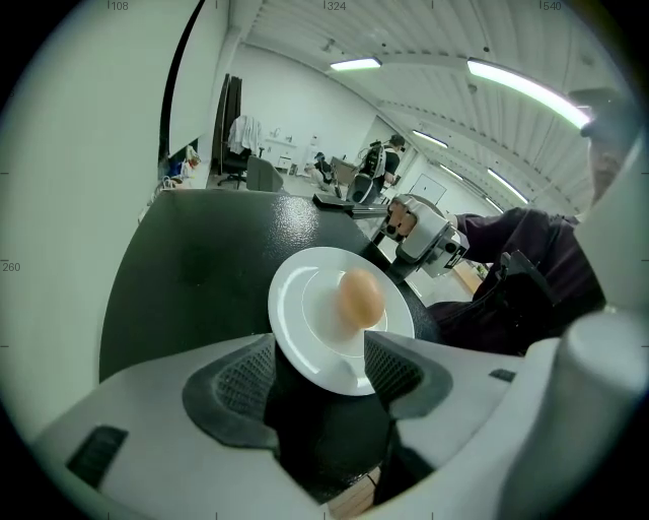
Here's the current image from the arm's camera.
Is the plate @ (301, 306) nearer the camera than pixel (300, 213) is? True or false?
true
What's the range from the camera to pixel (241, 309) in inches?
4.8 inches
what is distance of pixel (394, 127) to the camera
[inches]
161.6 inches
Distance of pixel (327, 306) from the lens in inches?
6.1 inches
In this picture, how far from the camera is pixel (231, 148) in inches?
78.8 inches
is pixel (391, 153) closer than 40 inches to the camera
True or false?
false
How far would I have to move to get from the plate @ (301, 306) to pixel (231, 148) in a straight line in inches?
120.5 inches
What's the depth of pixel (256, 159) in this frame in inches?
48.6 inches
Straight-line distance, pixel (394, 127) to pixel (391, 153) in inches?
173.2 inches
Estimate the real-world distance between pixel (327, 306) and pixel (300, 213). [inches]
6.9 inches
